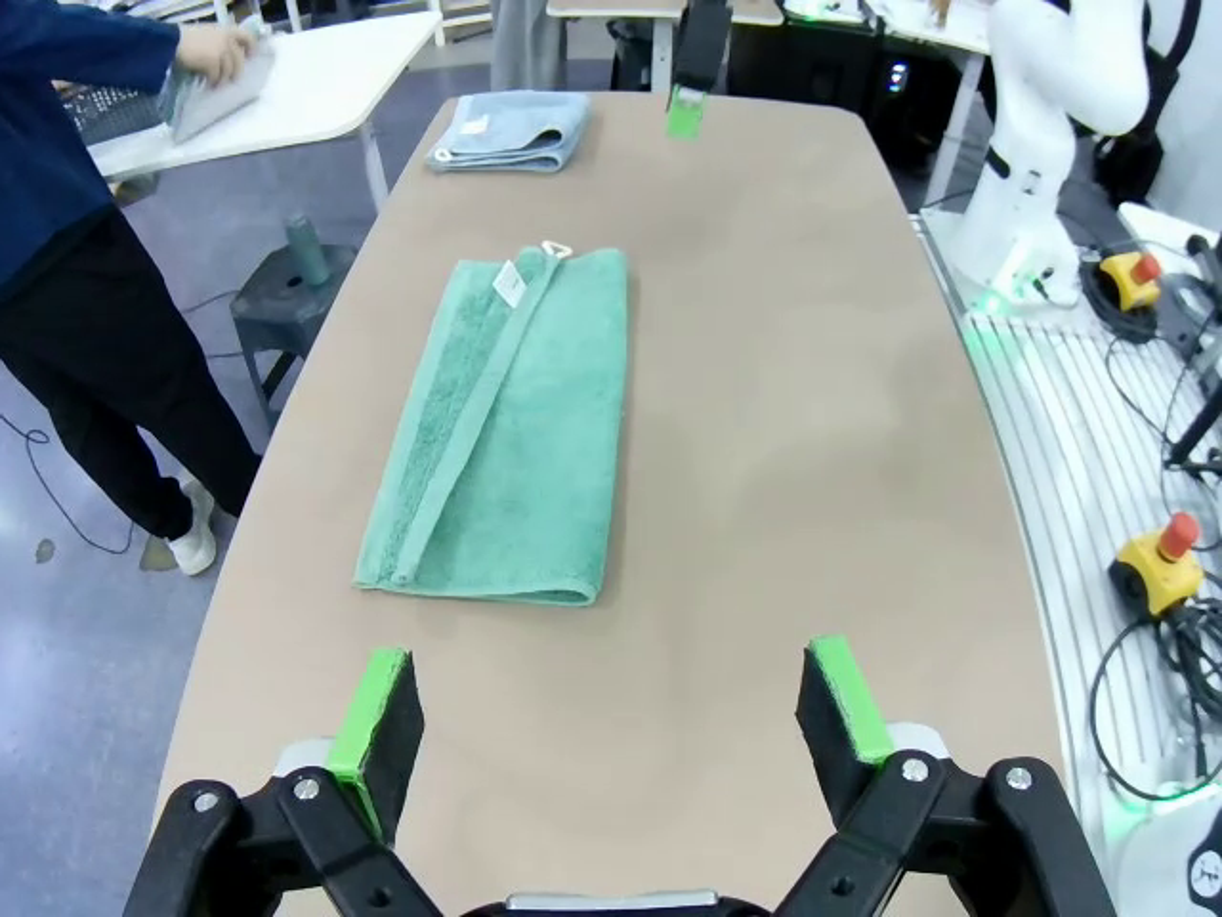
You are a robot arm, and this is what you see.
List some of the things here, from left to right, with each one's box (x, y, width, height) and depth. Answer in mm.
gray stool: [231, 245, 126, 181], 1326 mm
green towel: [355, 243, 271, 363], 500 mm
blue folded cloth: [428, 90, 162, 82], 779 mm
black computer tower: [727, 19, 232, 153], 1941 mm

